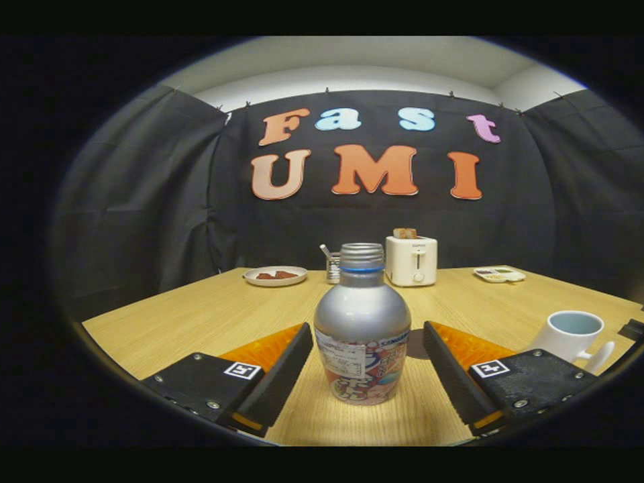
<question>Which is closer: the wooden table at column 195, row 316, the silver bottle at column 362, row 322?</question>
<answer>the silver bottle</answer>
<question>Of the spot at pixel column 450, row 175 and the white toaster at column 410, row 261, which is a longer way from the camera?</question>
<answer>the spot at pixel column 450, row 175</answer>
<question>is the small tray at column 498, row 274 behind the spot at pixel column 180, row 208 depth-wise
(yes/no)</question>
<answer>no</answer>
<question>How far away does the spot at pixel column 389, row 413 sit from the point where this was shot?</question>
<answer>12 centimetres</answer>
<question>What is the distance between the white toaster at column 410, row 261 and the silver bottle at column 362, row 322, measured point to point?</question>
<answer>42 centimetres</answer>
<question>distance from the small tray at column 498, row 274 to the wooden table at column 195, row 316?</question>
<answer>78 centimetres</answer>
